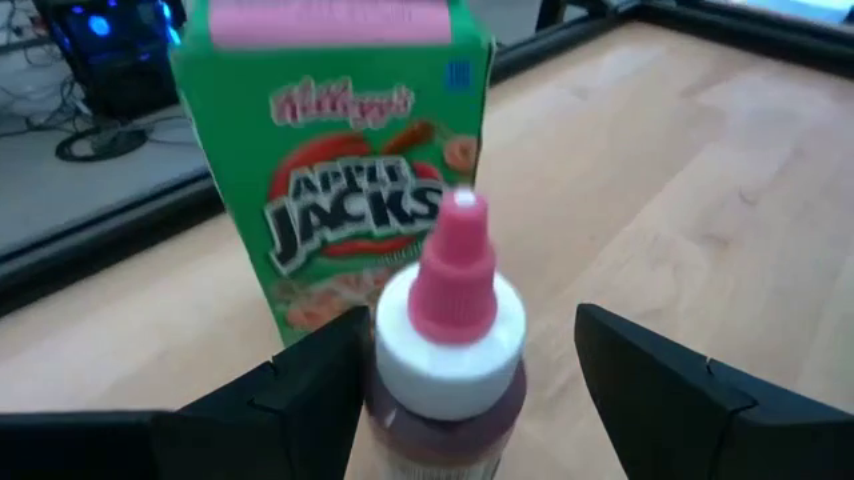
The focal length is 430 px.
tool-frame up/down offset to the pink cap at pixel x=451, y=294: 0.026 meters up
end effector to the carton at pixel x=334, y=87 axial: 0.014 meters
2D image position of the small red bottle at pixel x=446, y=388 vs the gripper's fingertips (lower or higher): lower
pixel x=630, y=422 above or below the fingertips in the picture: below
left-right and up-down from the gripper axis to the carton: 0.033 meters left / 0.055 meters up
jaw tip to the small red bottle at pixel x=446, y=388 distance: 0.040 meters
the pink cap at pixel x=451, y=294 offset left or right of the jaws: 0.007 meters left
